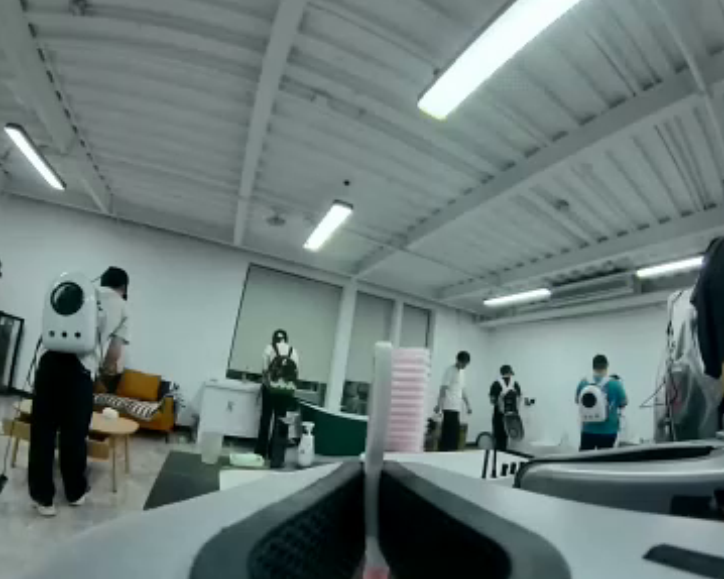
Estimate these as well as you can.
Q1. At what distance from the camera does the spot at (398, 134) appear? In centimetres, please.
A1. I'd say 222.0 centimetres.

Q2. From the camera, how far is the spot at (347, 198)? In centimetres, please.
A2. I'd estimate 319.9 centimetres.

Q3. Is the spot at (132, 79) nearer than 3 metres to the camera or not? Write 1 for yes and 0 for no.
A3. 1

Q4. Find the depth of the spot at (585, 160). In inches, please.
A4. Around 72.1 inches.

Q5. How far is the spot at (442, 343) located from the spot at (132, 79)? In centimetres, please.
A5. Roughly 560.1 centimetres.

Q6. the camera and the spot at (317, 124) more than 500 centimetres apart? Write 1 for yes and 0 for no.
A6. 0

